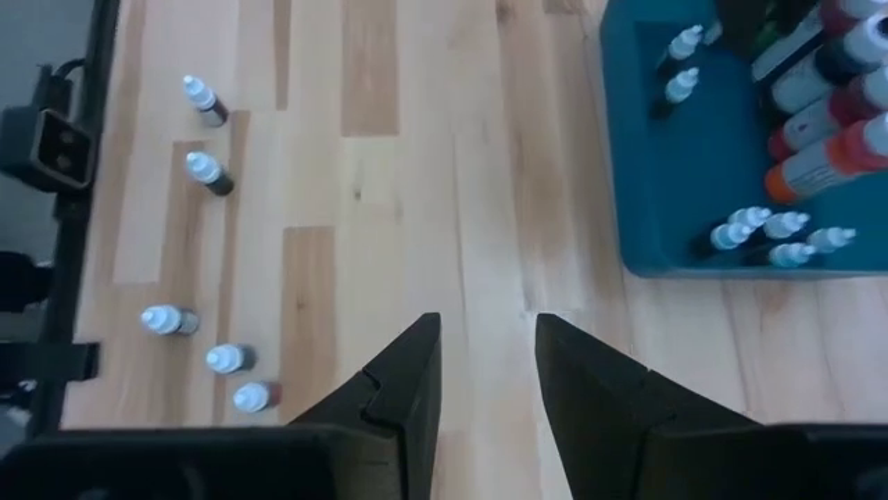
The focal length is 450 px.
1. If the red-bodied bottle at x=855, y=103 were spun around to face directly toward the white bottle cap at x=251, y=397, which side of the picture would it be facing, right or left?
Left.
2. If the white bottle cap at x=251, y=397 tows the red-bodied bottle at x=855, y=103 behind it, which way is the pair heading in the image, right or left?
Left.
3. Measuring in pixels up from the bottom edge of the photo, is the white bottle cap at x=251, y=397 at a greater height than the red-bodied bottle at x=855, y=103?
No.
